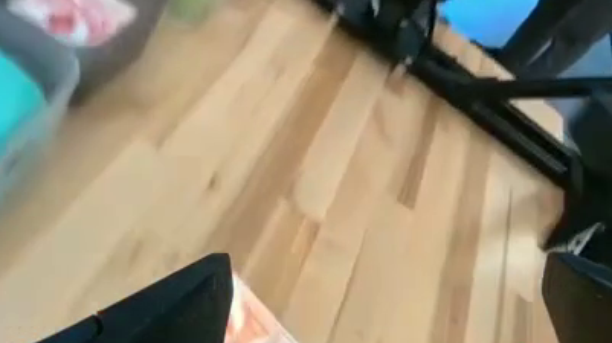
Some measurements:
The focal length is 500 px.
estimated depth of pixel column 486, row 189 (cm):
60.7
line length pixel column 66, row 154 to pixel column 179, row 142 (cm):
8.8
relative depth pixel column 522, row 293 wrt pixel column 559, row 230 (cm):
17.3
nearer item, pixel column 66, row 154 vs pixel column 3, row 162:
pixel column 3, row 162
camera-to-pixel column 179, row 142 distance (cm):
43.7
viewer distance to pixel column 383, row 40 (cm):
64.3
